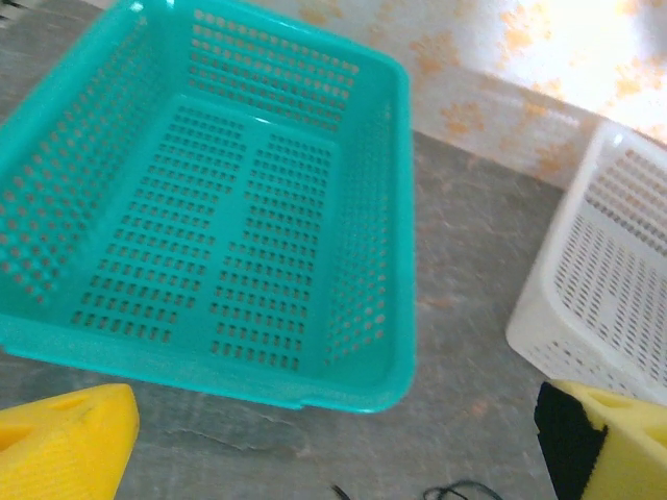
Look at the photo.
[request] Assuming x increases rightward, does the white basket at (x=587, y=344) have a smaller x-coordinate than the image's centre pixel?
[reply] No
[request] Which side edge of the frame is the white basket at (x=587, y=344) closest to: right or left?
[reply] Right
